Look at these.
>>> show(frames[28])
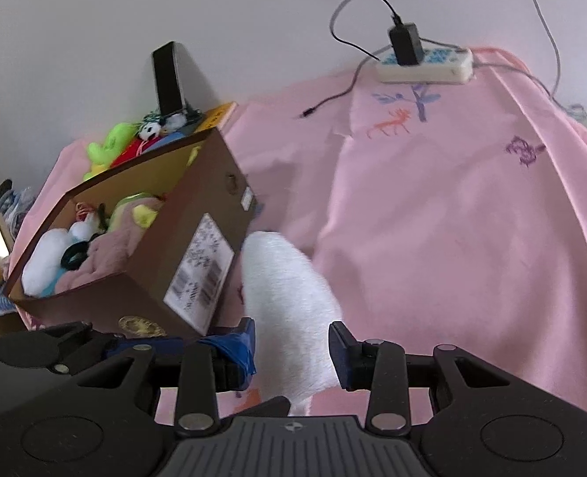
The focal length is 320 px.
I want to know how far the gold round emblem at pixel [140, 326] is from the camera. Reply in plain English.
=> Seen from the camera, the gold round emblem at pixel [140, 326] lies at a depth of 0.260 m.
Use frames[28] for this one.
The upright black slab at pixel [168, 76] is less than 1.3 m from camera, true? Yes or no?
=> yes
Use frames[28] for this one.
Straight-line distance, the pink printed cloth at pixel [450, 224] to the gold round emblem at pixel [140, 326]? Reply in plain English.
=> The gold round emblem at pixel [140, 326] lies at a distance from the pink printed cloth at pixel [450, 224] of about 0.292 m.
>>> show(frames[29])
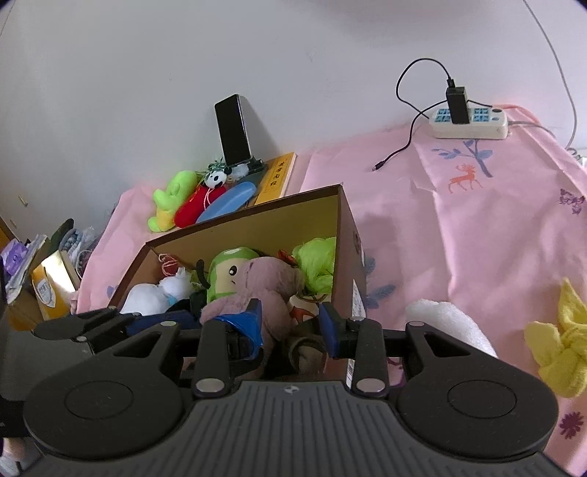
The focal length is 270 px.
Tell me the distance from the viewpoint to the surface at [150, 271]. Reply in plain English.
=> Looking through the camera, the surface at [150, 271] is about 0.395 m away.
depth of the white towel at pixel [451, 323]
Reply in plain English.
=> Seen from the camera, the white towel at pixel [451, 323] lies at a depth of 0.173 m.
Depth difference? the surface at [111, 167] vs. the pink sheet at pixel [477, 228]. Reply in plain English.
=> Behind the pink sheet at pixel [477, 228], at a greater camera distance, sits the surface at [111, 167], by 0.489 m.
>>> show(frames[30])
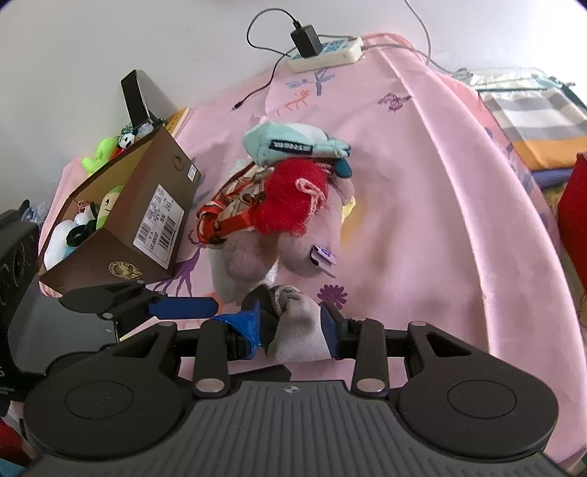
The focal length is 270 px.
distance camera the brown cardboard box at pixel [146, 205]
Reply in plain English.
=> From where the picture was taken, the brown cardboard box at pixel [146, 205] is about 0.305 m away.
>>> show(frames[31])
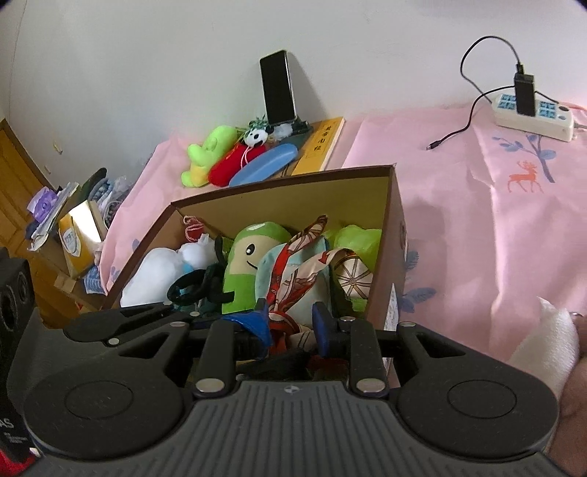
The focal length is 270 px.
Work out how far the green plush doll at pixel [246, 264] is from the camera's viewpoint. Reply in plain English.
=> By my estimate, the green plush doll at pixel [246, 264] is 0.289 m from the camera.
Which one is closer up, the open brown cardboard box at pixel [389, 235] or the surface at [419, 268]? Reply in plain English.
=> When the open brown cardboard box at pixel [389, 235] and the surface at [419, 268] are compared by distance to the camera, the closer is the open brown cardboard box at pixel [389, 235].
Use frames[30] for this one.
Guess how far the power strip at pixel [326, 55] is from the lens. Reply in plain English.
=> The power strip at pixel [326, 55] lies at roughly 0.472 m from the camera.
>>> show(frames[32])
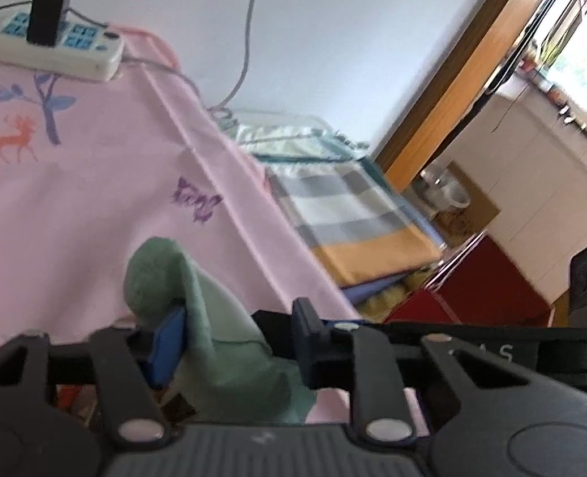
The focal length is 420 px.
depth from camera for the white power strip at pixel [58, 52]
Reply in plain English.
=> The white power strip at pixel [58, 52] lies at roughly 0.394 m from the camera.
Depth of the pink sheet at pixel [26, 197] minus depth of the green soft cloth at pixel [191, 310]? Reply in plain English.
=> In this image, the pink sheet at pixel [26, 197] is behind the green soft cloth at pixel [191, 310] by roughly 0.162 m.
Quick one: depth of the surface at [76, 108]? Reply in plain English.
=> Measured from the camera, the surface at [76, 108] is 0.392 m away.
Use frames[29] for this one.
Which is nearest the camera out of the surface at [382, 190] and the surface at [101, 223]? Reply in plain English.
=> The surface at [382, 190] and the surface at [101, 223] differ in depth, and the closer of them is the surface at [382, 190].
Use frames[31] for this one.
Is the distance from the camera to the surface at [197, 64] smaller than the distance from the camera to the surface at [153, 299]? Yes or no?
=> no
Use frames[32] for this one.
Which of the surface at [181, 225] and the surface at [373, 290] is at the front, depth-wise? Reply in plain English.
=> Measured from the camera, the closer of the surface at [181, 225] and the surface at [373, 290] is the surface at [181, 225].
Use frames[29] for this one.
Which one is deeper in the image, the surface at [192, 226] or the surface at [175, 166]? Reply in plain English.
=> Comparing the surface at [175, 166] with the surface at [192, 226], the object at greater depth is the surface at [175, 166].
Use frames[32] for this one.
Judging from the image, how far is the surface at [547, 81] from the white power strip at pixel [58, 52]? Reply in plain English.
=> The surface at [547, 81] and the white power strip at pixel [58, 52] are 2.178 m apart.
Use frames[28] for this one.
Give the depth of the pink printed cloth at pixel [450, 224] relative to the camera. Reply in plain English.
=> Looking through the camera, the pink printed cloth at pixel [450, 224] is about 0.273 m away.
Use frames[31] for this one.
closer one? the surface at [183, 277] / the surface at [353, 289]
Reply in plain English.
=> Looking at the surface at [183, 277] and the surface at [353, 289], what sits nearer the lens is the surface at [353, 289].
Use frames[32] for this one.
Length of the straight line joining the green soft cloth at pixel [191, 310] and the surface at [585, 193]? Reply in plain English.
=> The green soft cloth at pixel [191, 310] and the surface at [585, 193] are 2.476 m apart.
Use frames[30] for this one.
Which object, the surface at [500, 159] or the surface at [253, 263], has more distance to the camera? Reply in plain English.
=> Ranking the surface at [500, 159] and the surface at [253, 263] by depth, the farther comes out as the surface at [500, 159].
